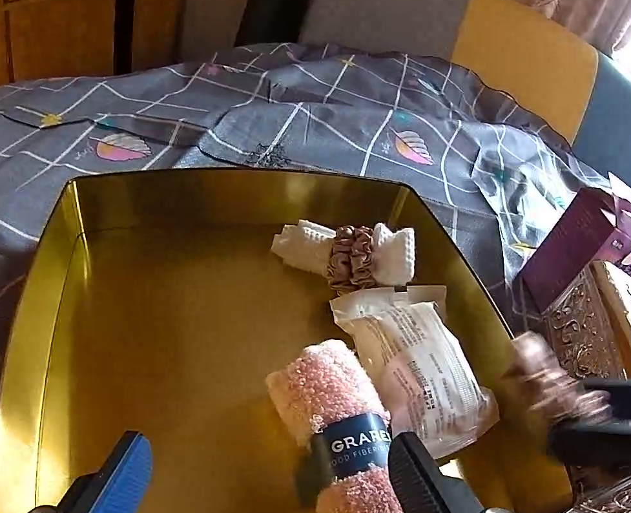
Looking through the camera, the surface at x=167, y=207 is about 289mm away.
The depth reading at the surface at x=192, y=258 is 281mm.
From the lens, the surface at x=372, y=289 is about 260mm away.
